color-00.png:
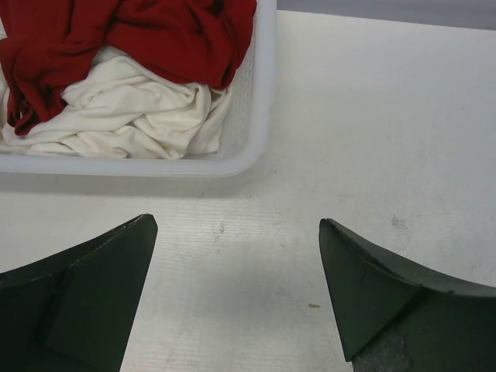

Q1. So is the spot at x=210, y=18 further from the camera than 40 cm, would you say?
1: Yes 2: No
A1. 2

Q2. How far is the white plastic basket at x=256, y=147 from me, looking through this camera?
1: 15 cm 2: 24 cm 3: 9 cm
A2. 2

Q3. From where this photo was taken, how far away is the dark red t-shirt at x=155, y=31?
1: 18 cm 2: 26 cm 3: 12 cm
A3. 2

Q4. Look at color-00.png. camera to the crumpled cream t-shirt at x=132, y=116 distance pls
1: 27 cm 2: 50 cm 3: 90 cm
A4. 1

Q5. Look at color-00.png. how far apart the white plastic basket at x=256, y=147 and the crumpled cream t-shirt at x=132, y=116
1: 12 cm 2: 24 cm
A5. 1

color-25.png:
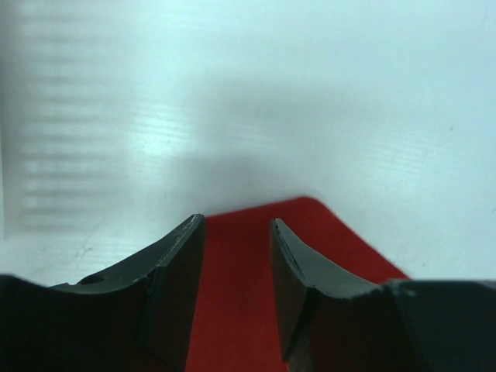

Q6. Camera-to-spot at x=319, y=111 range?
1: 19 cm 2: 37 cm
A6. 1

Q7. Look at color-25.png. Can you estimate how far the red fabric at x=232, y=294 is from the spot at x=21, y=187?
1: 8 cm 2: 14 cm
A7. 2

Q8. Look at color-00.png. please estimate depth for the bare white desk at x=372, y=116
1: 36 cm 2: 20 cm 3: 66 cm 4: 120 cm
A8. 1

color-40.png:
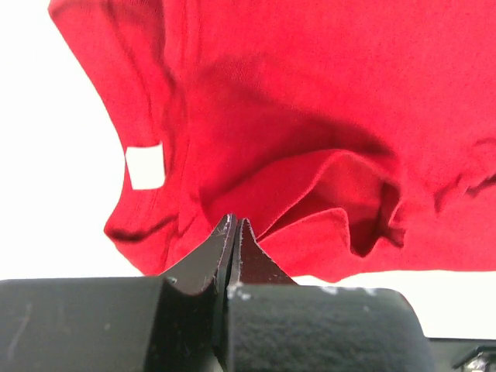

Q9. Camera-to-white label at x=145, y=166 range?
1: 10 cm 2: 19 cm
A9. 2

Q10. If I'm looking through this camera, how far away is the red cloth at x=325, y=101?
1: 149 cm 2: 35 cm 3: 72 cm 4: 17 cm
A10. 4

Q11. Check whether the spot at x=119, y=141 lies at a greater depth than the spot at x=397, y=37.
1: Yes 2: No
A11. 1

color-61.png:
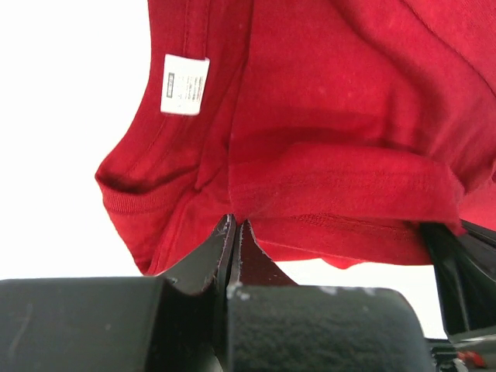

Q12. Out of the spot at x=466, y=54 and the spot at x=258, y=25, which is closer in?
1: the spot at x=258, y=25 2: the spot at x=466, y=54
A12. 1

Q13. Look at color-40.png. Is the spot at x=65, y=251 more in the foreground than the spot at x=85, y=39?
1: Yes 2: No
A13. 2

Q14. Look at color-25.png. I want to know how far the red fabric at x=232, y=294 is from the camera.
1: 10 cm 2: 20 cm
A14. 2

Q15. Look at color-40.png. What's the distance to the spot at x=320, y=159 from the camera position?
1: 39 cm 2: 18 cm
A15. 2

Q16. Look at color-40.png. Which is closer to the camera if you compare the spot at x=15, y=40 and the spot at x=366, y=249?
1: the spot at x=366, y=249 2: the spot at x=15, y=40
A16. 2

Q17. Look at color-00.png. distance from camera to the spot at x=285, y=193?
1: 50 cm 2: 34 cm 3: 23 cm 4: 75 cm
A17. 2

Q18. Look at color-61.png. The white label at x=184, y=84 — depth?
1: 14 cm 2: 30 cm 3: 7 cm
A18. 1

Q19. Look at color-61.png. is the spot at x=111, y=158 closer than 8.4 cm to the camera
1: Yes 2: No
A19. 2

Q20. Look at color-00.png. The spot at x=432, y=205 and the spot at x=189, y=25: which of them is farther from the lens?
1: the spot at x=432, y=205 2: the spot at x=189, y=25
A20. 1

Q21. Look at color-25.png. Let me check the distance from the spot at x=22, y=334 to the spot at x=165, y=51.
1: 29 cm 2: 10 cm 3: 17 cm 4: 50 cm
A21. 3

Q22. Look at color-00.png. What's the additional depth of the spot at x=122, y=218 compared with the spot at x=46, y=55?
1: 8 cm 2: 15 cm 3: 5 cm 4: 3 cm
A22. 1

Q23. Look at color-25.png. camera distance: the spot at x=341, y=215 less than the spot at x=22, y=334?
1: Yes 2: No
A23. 2

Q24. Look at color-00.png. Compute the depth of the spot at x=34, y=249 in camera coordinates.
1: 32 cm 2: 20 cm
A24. 1

